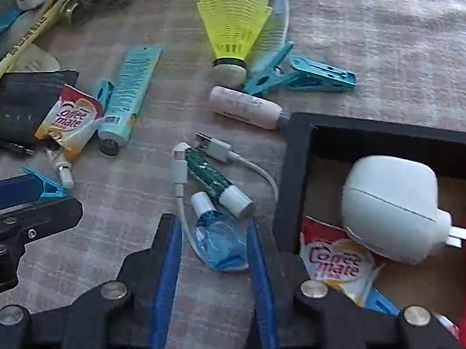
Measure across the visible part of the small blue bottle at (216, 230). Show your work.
Real size: about 3.0 cm
Opposite edges: (195, 233), (239, 228)
Apparent size = sqrt((239 - 195)^2 + (233 - 228)^2) = 44 px
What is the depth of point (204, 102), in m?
0.279
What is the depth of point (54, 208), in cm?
17.2
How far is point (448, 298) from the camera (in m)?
0.170
